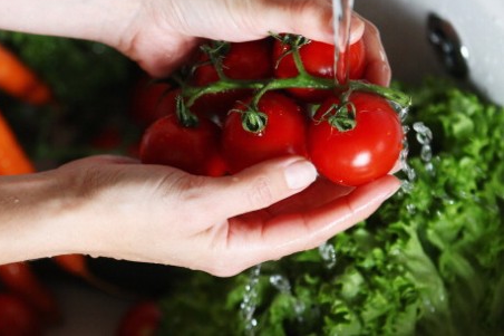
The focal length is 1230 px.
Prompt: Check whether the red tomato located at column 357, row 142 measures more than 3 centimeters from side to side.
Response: yes

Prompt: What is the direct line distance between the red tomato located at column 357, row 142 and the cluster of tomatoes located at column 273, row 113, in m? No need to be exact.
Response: 0.05 meters

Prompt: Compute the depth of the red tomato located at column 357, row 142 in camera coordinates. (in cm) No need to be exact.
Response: 60 centimeters

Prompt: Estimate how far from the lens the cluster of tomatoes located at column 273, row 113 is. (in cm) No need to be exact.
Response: 62 centimeters

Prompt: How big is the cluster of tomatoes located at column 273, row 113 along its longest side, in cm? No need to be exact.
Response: 13 centimeters

